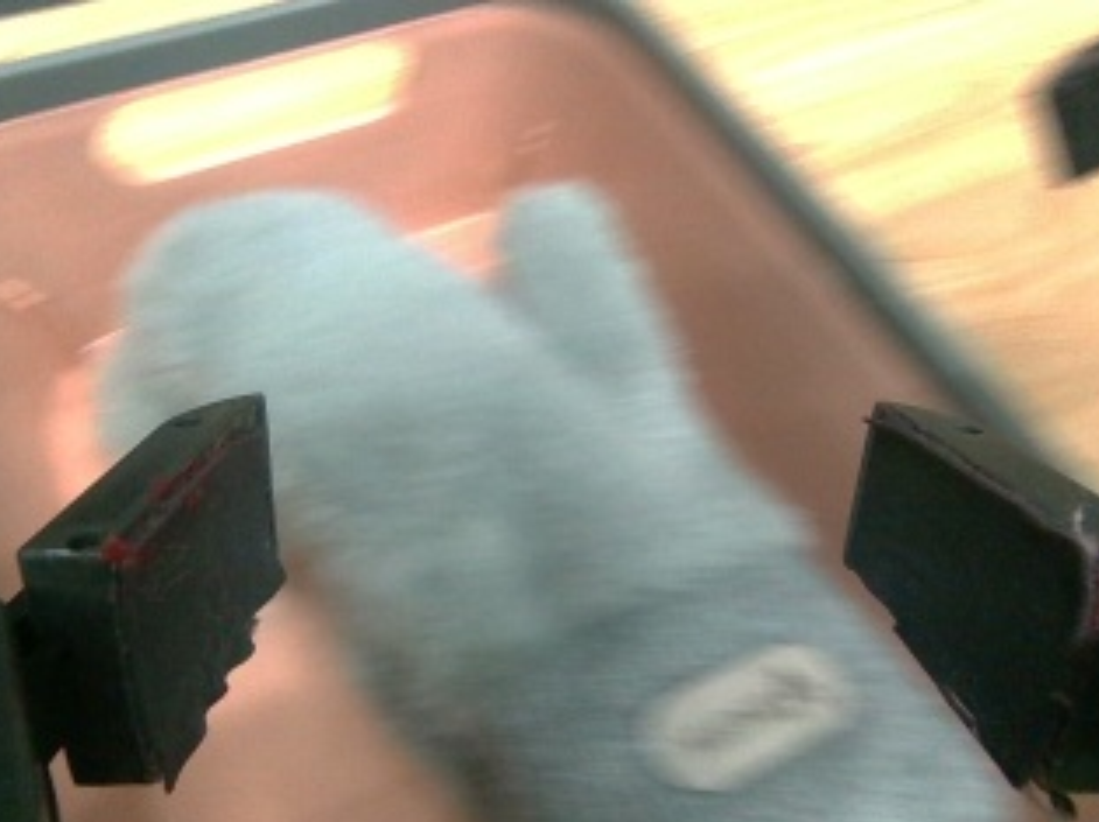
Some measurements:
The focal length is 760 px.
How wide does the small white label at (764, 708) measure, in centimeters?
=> 1.7cm
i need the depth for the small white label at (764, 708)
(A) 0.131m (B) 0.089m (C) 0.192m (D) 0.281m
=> (A) 0.131m
